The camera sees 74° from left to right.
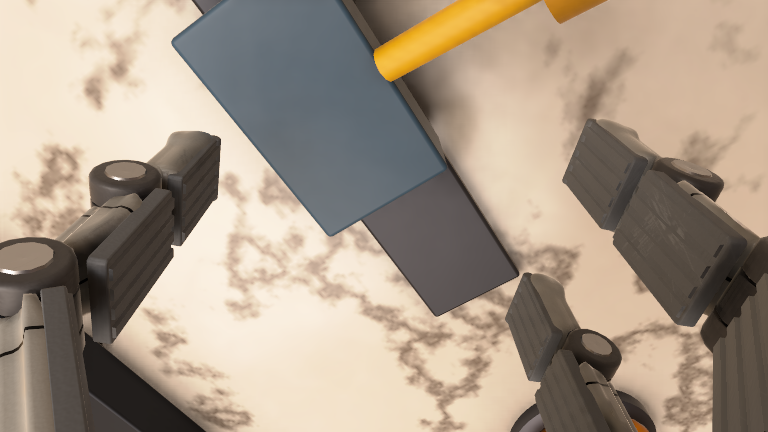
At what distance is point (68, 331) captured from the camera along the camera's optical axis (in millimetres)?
75

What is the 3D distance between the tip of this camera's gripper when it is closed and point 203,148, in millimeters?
53

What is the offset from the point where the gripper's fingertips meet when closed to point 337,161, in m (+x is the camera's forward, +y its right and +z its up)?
(0.040, -0.017, 0.020)

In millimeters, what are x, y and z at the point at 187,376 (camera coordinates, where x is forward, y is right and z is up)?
(299, -115, -94)

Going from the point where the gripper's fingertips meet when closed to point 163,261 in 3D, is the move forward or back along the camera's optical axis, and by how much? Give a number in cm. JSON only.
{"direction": "back", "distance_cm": 2.9}

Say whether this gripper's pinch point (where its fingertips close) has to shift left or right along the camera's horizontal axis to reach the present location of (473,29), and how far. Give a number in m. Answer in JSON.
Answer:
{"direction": "right", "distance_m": 0.026}

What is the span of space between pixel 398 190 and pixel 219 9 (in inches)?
3.38

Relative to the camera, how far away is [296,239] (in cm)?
25.5

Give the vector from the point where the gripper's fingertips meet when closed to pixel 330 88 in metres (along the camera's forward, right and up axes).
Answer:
(0.027, -0.019, 0.044)

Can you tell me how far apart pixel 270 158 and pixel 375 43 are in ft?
0.184

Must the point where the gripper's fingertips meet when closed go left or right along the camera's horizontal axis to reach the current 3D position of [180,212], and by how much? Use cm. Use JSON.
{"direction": "left", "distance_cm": 5.1}

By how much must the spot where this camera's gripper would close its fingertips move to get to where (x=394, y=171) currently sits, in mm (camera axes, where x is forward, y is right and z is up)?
(42, 3, 17)

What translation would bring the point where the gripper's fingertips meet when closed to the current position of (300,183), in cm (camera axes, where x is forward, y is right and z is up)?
(4.4, -3.2, 1.2)

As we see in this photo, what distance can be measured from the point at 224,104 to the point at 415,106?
0.229 ft

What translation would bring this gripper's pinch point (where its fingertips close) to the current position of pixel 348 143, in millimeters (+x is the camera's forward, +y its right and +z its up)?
(36, -13, 26)

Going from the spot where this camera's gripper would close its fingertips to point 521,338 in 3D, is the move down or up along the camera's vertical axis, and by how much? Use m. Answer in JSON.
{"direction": "down", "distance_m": 0.039}

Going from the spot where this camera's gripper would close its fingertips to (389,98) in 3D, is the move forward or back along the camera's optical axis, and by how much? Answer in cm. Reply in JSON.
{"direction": "forward", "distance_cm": 2.9}

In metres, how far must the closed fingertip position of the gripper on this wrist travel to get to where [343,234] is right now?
0.109

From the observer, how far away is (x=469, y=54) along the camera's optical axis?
21.3 cm

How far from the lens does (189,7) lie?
203mm
